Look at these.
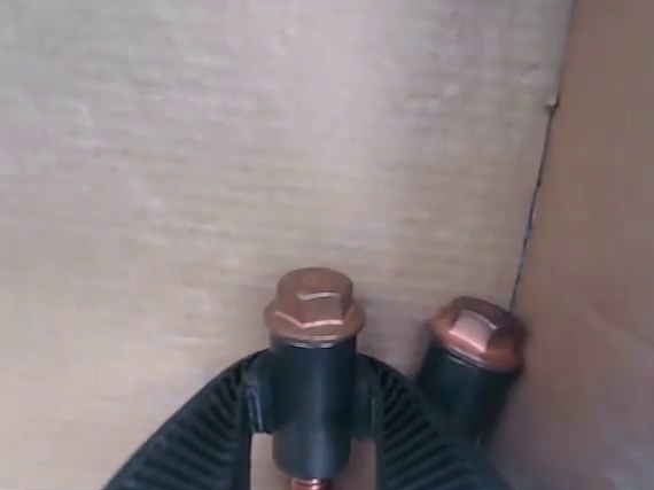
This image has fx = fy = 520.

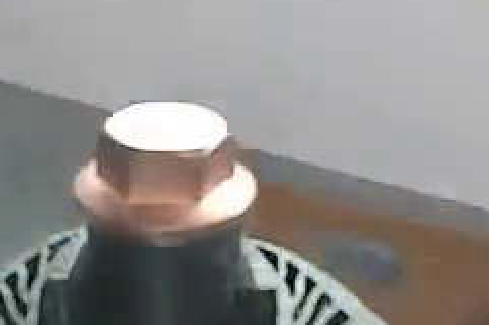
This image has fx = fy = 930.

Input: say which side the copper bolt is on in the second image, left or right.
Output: Left.
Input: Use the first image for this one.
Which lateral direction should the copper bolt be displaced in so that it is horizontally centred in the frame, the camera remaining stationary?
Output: Left.
